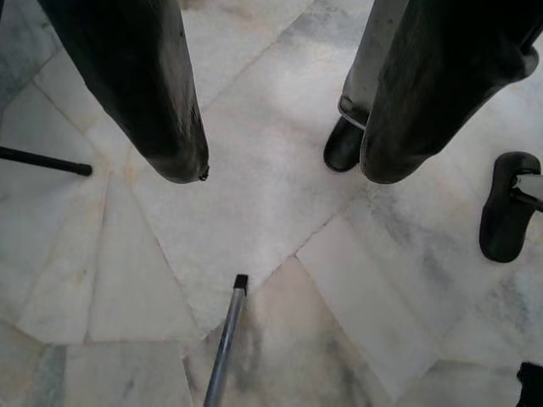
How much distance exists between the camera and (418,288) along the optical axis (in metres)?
0.561

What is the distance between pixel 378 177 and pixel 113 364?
67.5 cm

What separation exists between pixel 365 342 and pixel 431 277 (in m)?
0.156

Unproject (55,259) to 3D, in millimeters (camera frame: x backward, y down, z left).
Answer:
(-653, 98, 422)

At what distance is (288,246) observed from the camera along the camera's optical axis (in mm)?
593

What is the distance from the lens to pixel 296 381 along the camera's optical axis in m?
0.573

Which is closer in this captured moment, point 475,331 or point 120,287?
point 475,331

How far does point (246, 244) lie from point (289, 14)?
430 mm

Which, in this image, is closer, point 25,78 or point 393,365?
point 393,365

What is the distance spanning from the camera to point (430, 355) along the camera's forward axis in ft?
1.800

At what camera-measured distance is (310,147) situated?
0.601 m

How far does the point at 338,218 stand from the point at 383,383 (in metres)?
0.287

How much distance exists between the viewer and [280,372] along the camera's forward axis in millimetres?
576

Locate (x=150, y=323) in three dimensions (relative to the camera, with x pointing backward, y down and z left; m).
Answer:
(-0.614, 0.211, 0.220)

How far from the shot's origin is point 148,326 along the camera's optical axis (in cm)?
61.4

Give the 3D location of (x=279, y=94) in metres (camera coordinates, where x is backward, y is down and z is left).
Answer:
(-0.605, -0.207, -0.016)

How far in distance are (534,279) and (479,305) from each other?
0.098m

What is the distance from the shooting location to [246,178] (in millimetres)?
610

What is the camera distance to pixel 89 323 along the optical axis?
24.76 inches

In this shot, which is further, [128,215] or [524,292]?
[128,215]

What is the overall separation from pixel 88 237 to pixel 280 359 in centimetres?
42.9
